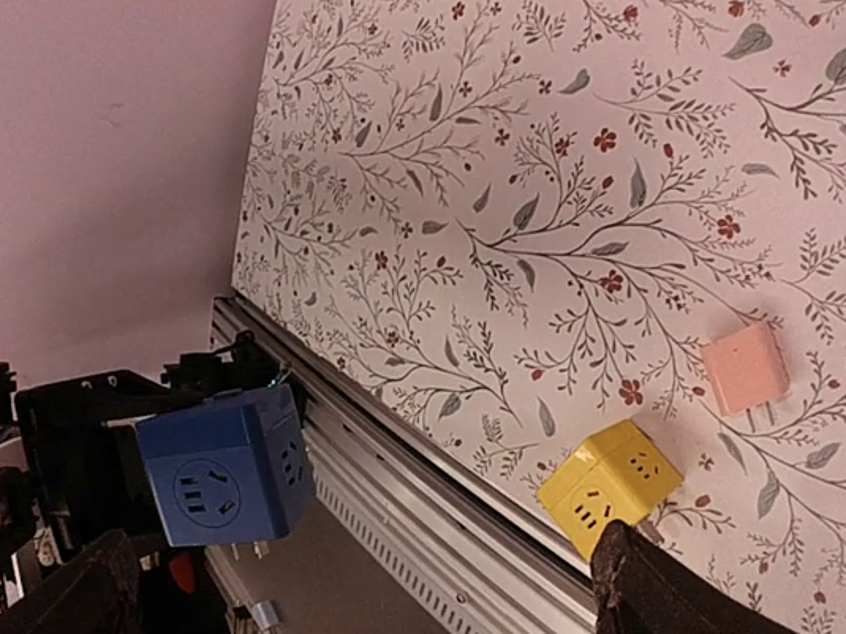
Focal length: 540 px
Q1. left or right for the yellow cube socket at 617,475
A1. right

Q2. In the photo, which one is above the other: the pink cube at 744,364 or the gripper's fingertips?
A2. the pink cube at 744,364

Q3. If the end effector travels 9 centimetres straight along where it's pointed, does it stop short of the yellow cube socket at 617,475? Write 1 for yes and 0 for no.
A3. 1

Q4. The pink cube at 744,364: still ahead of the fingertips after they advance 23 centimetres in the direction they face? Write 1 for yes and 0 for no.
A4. 0

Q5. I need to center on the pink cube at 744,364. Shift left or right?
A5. right

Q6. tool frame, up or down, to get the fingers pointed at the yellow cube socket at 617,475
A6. down

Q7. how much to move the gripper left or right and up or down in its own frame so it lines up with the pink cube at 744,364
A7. 20.5 centimetres to the right, 4.9 centimetres down

